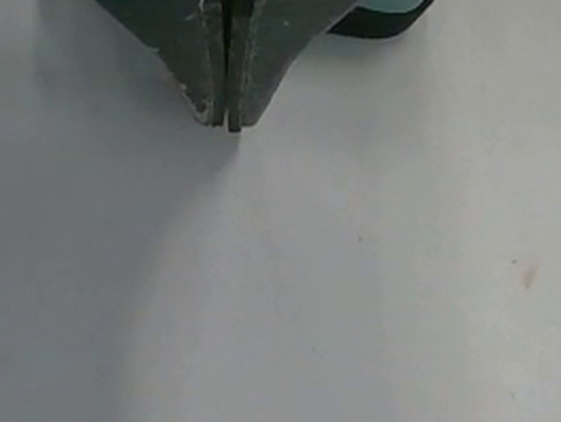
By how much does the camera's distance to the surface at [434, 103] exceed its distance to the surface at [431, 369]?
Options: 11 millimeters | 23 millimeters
23 millimeters
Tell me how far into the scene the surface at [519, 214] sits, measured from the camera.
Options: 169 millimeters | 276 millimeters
169 millimeters
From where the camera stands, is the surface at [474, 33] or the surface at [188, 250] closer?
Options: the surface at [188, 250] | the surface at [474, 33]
the surface at [188, 250]
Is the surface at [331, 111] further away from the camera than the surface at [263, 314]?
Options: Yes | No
Yes
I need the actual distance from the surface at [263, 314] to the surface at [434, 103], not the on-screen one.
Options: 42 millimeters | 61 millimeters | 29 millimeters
61 millimeters
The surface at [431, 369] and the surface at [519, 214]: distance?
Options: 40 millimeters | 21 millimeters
40 millimeters
